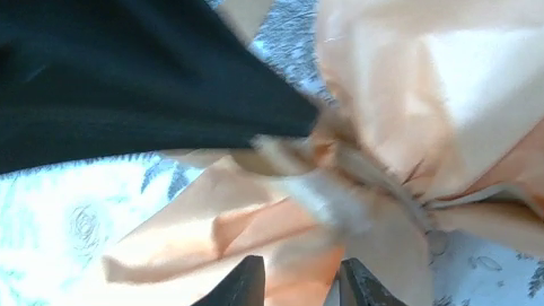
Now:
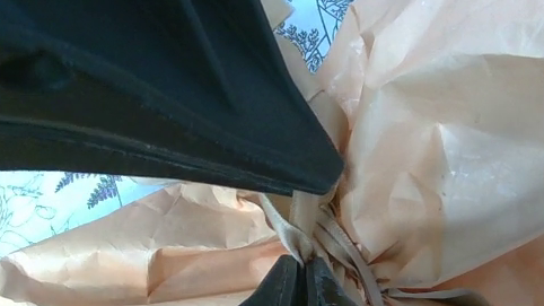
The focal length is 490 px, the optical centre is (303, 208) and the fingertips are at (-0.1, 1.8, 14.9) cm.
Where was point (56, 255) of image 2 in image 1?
[139, 243]
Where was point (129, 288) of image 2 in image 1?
[201, 253]
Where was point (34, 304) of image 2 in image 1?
[133, 282]
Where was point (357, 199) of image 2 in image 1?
[373, 127]
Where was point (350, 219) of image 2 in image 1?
[372, 148]
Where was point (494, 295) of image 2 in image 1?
[532, 183]
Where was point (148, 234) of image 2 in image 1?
[204, 207]
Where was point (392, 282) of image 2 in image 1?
[428, 195]
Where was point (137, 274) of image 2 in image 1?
[204, 241]
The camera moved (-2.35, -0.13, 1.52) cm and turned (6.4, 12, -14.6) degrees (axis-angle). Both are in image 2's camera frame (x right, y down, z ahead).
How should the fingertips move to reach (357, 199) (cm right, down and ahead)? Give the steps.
In image 1: (373, 127)
Lens distortion: small
Without the rotation = (373, 127) rotated by (-6.4, -12, 14.6) degrees = (282, 189)
Disparity in x = 282 - 357 = -75 px
Pixels from centre = 282 - 303 = -21 px
Depth = (focal length × move right - pixels from centre × move ahead) / disparity = (490 × (-2.35) - (-21) × 1.52) / (-75) = (-1151.5 - (-31.92)) / (-75) = -1119.58 / (-75) = 14.9 cm
Right of the camera = (x - centre x) × depth / focal length = (357 - 303) × 14.9 / 490 = 1.6 cm
Down from the camera = (y - centre y) × depth / focal length = (199 - 208) × 14.9 / 490 = -0.3 cm
From the fingertips = (right, down, depth) - fingertips = (1.6, -0.3, 14.9) - (-0.1, 1.8, 14.9) = (1.7, -2.1, 0.0) cm
Is that point where the fingertips would close? no
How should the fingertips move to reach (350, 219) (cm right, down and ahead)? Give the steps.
In image 1: (372, 148)
Lens distortion: small
Without the rotation = (372, 148) rotated by (-6.4, -12, 14.6) degrees = (276, 209)
Disparity in x = 276 - 350 = -74 px
Pixels from centre = 276 - 303 = -27 px
Depth = (focal length × move right - pixels from centre × move ahead) / disparity = (490 × (-2.35) - (-27) × 1.52) / (-74) = (-1151.5 - (-41.04)) / (-74) = -1110.46 / (-74) = 15.0 cm
Right of the camera = (x - centre x) × depth / focal length = (350 - 303) × 15.0 / 490 = 1.4 cm
Down from the camera = (y - centre y) × depth / focal length = (219 - 208) × 15.0 / 490 = 0.3 cm
From the fingertips = (right, down, depth) - fingertips = (1.4, 0.3, 15.0) - (-0.1, 1.8, 14.9) = (1.5, -1.5, 0.1) cm
Is that point where the fingertips would close? maybe
